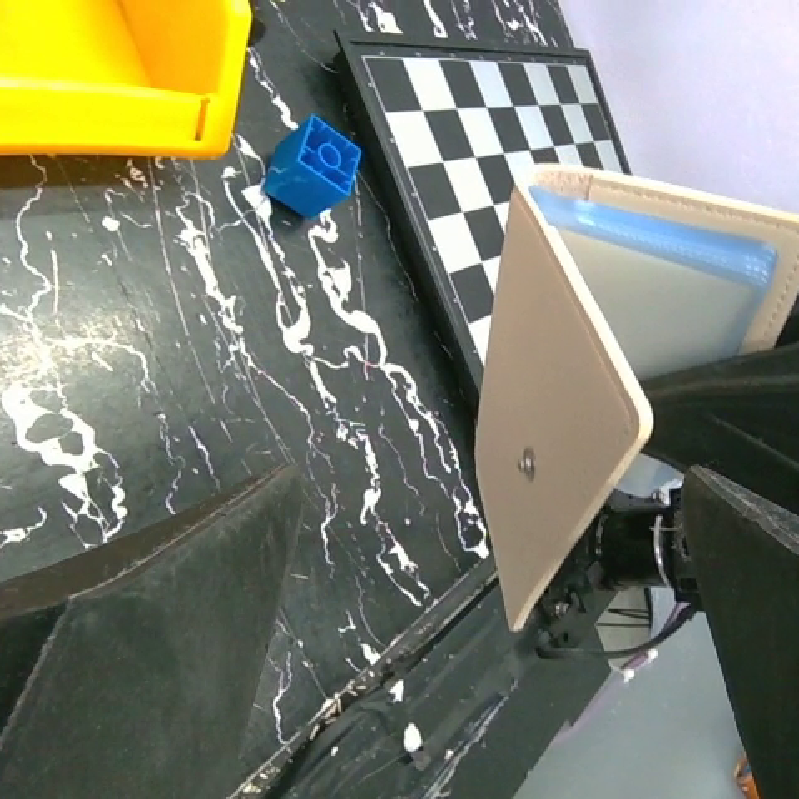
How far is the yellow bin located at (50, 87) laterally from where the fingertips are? left 6.6 inches
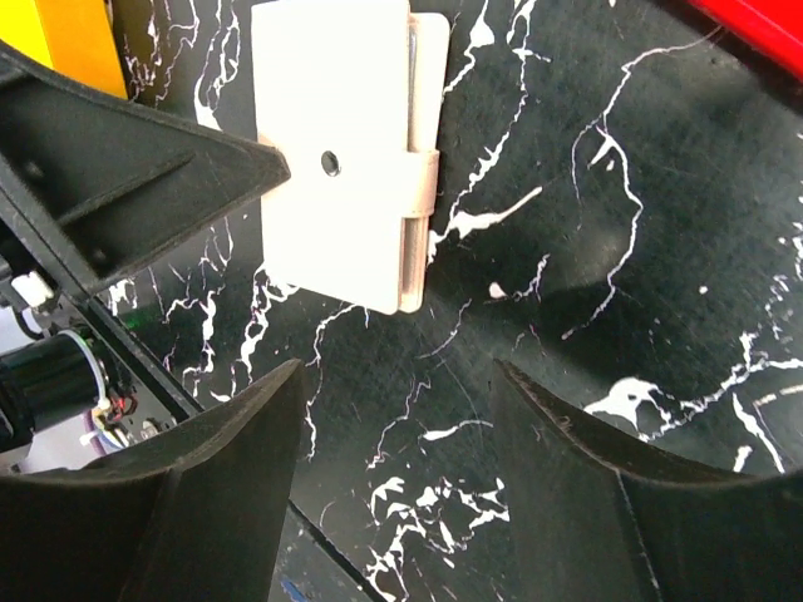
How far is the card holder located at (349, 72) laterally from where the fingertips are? left 0.6 inches
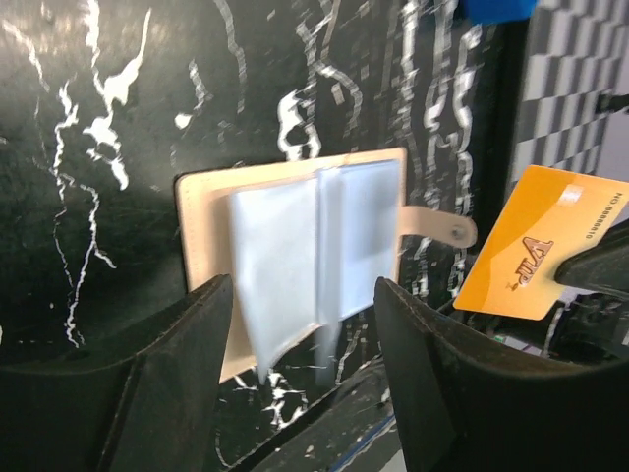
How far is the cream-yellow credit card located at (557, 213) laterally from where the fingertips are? right 4.6 inches
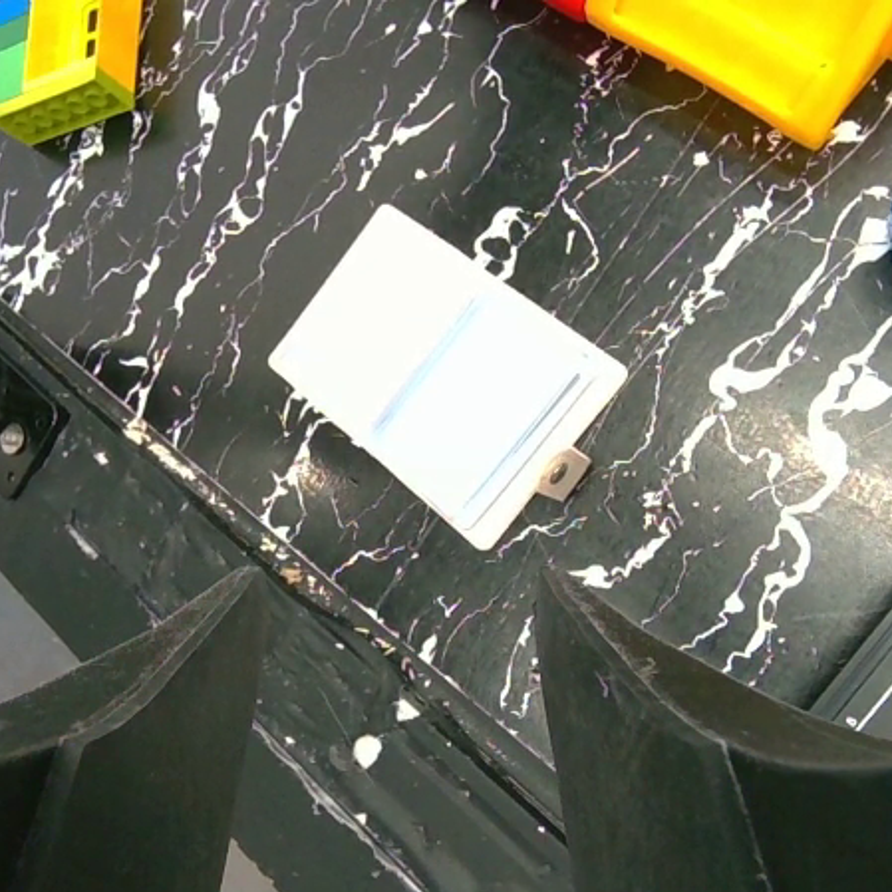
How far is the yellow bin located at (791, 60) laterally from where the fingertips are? right 5.8 inches
